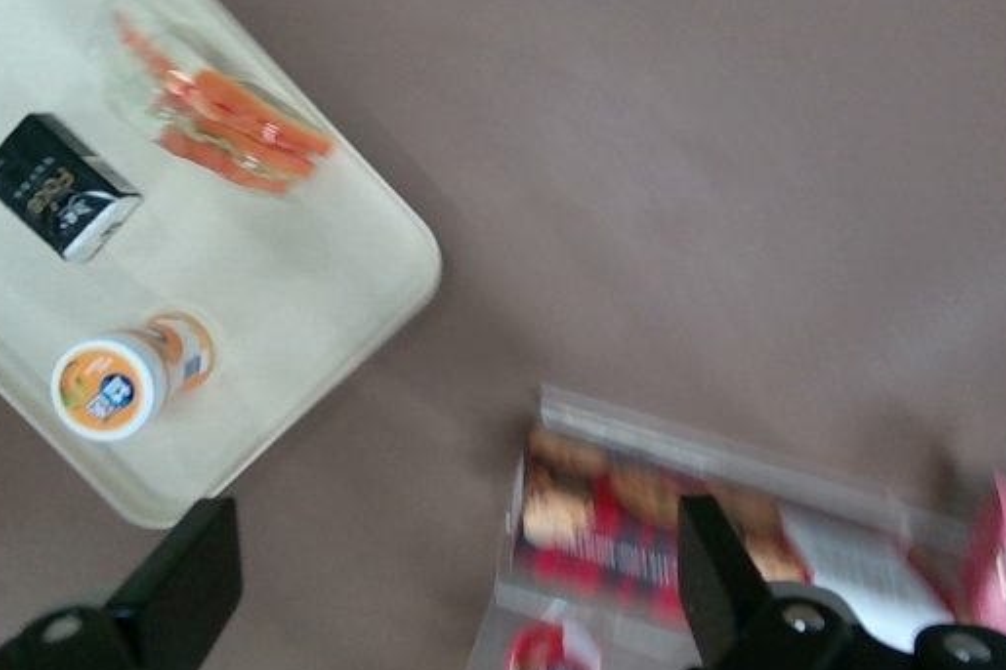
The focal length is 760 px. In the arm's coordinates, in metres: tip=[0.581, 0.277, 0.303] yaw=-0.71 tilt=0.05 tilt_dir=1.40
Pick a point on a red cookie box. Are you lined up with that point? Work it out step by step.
Red cookie box: at (631, 526)
Where the gripper would land: (511, 286)
Offset right in the image ≈ 0.059 m
Offset up in the image ≈ -0.102 m
Image right, in the arm's axes = (cos(yaw), sin(yaw)) = (cos(-0.71), sin(-0.71)) = (0.758, -0.652)
Image up, in the arm's axes = (-sin(yaw), cos(yaw)) = (0.652, 0.758)
Move = offset right × image right + offset up × image up = 0.059 × (0.758, -0.652) + (-0.102) × (0.652, 0.758) = (-0.022, -0.116) m
Goal = tip + move = (0.581, 0.277) + (-0.022, -0.116) = (0.559, 0.161) m
Length of the move = √((-0.022)² + (-0.116)²) = 0.118 m
Lined up (within 0.02 m)? 0.118 ≥ 0.02, so no
